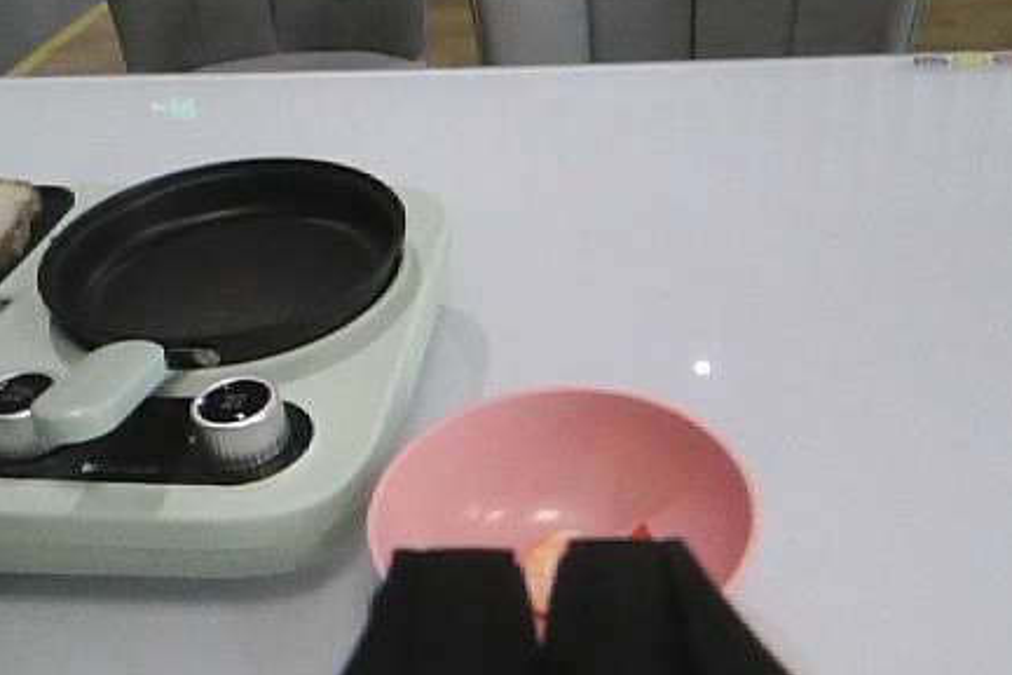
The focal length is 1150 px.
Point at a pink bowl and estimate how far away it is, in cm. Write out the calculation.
Location: (528, 465)
Endpoints: (382, 476), (751, 491)
Size in the image = √((751 − 382)² + (491 − 476)²) = 369 px
Actual size ≈ 12.8 cm
Depth = focal length × actual size / size in the image = 1150 × 12.8 / 369 = 39.9 cm
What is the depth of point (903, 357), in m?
0.550
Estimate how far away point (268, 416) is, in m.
0.416
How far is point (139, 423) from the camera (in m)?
0.443
